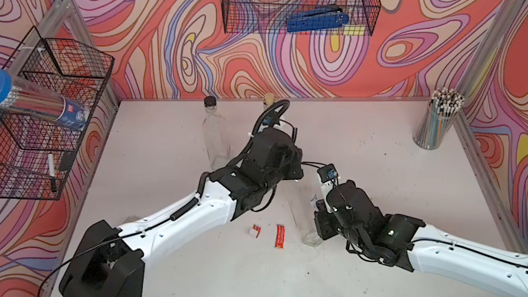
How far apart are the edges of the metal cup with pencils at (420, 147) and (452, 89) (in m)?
0.196
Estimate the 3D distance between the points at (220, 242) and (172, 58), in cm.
59.1
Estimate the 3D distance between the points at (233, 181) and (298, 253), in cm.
38.9
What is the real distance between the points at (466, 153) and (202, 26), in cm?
88.4
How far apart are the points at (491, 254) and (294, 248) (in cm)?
48.9
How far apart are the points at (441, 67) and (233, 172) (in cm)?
87.5
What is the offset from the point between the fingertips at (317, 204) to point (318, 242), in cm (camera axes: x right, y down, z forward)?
0.8, 10.3, 4.5
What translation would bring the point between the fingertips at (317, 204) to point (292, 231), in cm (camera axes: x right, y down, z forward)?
-5.3, 8.8, 9.1
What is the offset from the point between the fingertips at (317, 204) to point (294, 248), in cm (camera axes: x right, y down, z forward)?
-5.1, 12.2, 6.6
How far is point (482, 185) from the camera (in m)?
1.041
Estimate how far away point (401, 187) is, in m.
1.018
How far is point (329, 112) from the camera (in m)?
1.257
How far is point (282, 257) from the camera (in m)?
0.897
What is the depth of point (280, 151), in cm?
63.3
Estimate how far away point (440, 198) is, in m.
0.998
